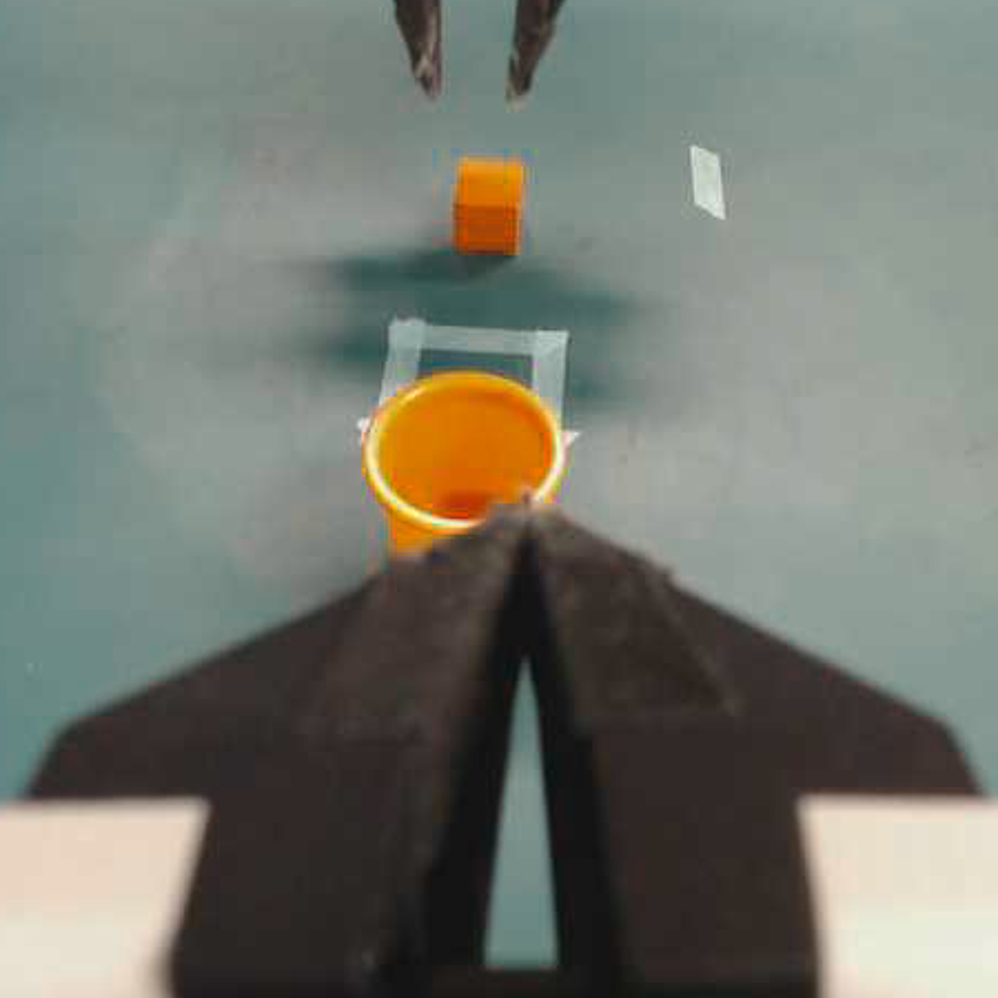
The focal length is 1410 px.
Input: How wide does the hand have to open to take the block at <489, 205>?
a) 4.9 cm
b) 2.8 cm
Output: b
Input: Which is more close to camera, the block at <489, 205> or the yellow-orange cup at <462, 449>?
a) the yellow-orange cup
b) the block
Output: a
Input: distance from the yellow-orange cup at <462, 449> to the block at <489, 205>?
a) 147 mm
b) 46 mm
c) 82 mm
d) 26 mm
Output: a
